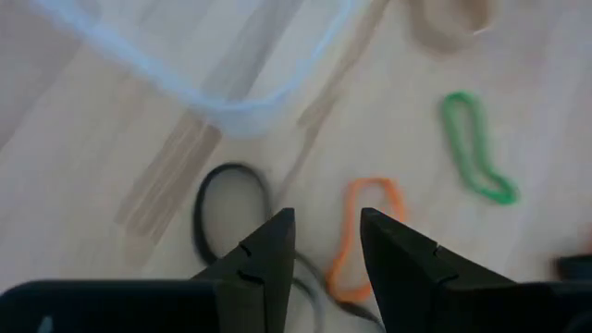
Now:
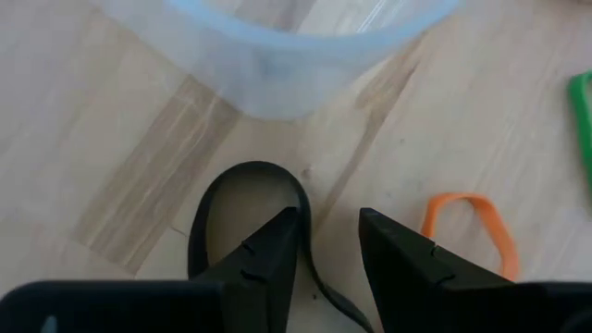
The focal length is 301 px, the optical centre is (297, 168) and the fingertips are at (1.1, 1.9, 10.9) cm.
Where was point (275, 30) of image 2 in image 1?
[243, 81]
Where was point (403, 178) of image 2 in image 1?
[333, 171]
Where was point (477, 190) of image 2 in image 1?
[383, 175]
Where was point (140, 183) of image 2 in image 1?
[158, 182]
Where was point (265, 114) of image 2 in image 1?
[239, 134]
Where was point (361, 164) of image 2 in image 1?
[304, 164]
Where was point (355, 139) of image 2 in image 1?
[299, 147]
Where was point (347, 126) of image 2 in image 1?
[293, 138]
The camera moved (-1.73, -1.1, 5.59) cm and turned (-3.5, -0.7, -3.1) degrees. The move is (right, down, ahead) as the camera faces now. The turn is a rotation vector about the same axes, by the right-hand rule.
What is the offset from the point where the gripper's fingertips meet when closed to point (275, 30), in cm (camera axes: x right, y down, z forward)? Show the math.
Same point in image 1: (243, 81)
Lens distortion: small
With the camera's turn undone = (243, 81) rotated by (3.5, 0.7, 3.1) degrees = (251, 58)
Shift in y = 58 - 30 = 28 px
Pixels from centre = 58 - 168 = -110 px
Depth = (focal length × move down - pixels from centre × move ahead) / shift = (301 × (-1.1) - (-110) × 5.59) / 28 = (-331.1 - (-614.9)) / 28 = 283.8 / 28 = 10.1 cm
Right of the camera = (x - centre x) × depth / focal length = (275 - 297) × 10.1 / 301 = -0.7 cm
Down from the camera = (y - centre y) × depth / focal length = (30 - 168) × 10.1 / 301 = -4.6 cm
Offset = (right, down, depth) - fingertips = (-0.7, -4.6, 10.1) - (1.1, 1.9, 10.9) = (-1.8, -6.5, -0.8) cm
Between the fingers? no
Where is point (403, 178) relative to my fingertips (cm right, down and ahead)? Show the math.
Same point in image 1: (333, 171)
Lens distortion: small
With the camera's turn undone = (333, 171) rotated by (3.5, 0.7, 3.1) degrees = (337, 155)
Shift in x = 337 - 403 = -66 px
Pixels from centre = 337 - 297 = 40 px
Depth = (focal length × move right - pixels from centre × move ahead) / shift = (301 × (-1.73) - 40 × 5.59) / (-66) = (-520.73 - 223.6) / (-66) = -744.33 / (-66) = 11.3 cm
Right of the camera = (x - centre x) × depth / focal length = (403 - 297) × 11.3 / 301 = 4.0 cm
Down from the camera = (y - centre y) × depth / focal length = (178 - 168) × 11.3 / 301 = 0.4 cm
Offset = (right, down, depth) - fingertips = (4.0, 0.4, 11.3) - (1.1, 1.9, 10.9) = (2.9, -1.5, 0.4) cm
Between the fingers? maybe
